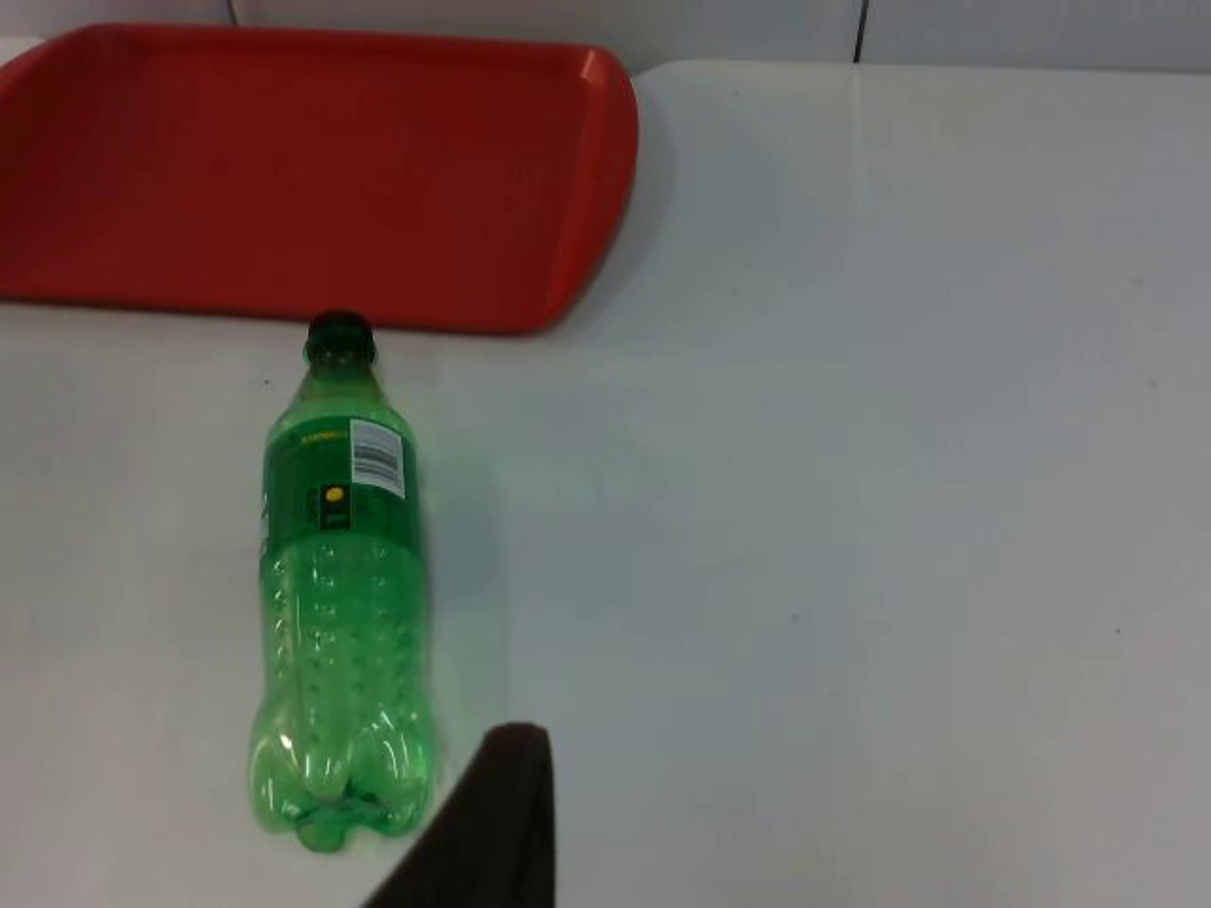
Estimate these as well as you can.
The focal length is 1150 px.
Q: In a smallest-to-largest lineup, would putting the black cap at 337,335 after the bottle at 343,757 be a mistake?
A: yes
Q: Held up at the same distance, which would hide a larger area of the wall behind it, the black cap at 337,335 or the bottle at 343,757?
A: the bottle
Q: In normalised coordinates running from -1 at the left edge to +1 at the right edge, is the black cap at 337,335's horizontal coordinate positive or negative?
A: negative
